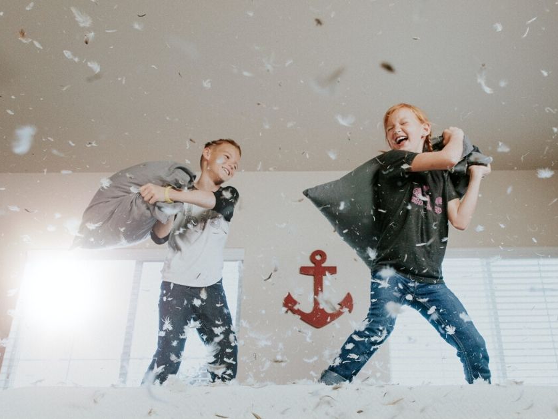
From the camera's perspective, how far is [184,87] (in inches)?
80.1

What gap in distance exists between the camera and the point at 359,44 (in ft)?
6.01

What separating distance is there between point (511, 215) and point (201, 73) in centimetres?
146

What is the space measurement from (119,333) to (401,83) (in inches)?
57.9

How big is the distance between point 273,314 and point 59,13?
4.33 feet

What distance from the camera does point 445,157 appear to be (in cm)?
127

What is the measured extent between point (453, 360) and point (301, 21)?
1443mm

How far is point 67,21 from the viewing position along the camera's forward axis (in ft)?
5.93

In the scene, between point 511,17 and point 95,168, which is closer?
point 511,17

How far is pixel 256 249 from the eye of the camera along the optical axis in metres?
2.16

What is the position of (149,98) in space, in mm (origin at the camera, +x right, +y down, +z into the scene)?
(-513, -441, 2089)

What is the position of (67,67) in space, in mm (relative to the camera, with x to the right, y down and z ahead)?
(-787, -533, 1996)

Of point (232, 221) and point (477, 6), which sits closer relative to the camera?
point (477, 6)

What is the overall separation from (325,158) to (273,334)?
2.58 ft

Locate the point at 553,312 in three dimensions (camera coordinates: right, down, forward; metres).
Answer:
(1.18, 0.44, 2.11)

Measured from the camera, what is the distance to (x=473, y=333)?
1.19 meters

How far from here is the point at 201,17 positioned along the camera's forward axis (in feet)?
5.81

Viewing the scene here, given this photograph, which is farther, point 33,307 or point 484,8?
point 33,307

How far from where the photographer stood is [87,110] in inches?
84.9

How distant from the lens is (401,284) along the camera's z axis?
1.25m

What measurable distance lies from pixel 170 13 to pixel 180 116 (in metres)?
0.48
